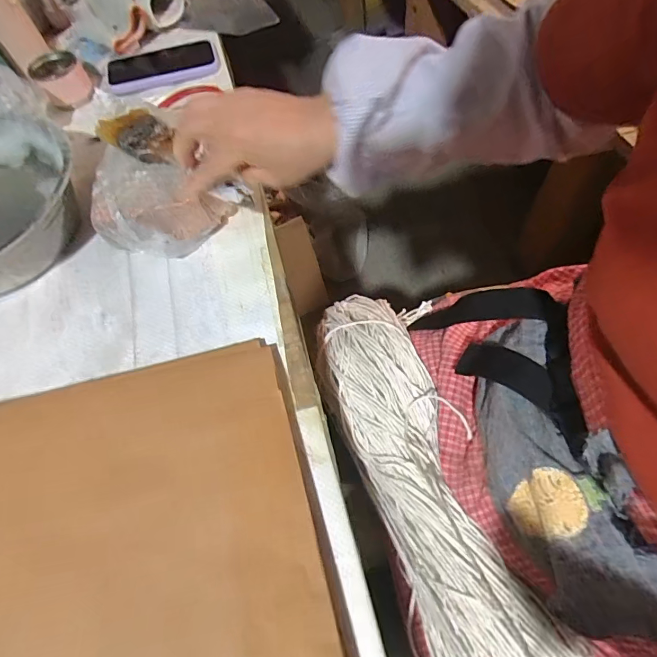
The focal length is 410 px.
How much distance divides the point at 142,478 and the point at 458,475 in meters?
0.248

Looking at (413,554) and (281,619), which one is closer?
(281,619)

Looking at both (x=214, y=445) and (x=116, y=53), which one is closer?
(x=214, y=445)

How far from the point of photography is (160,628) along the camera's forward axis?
0.808 ft

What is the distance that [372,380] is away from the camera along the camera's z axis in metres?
0.406

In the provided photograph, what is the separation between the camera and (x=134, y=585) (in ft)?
0.847

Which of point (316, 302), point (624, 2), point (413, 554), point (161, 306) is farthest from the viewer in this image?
point (316, 302)

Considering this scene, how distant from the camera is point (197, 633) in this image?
0.245m

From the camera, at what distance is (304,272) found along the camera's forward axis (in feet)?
3.675

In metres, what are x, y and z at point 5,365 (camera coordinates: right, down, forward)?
(-0.300, 0.034, 0.385)

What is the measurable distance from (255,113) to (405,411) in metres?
0.280

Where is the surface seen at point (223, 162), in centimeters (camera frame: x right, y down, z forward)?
(-8.3, -13.1, 32.7)

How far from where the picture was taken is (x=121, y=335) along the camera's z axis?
0.390 m

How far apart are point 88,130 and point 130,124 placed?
0.185m

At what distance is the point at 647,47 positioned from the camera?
24.4 centimetres

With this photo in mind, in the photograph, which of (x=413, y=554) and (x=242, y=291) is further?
(x=242, y=291)

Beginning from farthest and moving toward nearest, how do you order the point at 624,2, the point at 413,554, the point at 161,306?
the point at 161,306 → the point at 413,554 → the point at 624,2

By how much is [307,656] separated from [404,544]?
15.1 cm

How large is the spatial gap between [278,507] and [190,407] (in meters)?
0.101

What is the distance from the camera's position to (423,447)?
0.369m

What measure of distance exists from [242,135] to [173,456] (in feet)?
0.793

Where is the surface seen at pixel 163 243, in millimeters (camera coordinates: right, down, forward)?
(-164, -84, 412)

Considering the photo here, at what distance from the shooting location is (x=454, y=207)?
3.626 ft
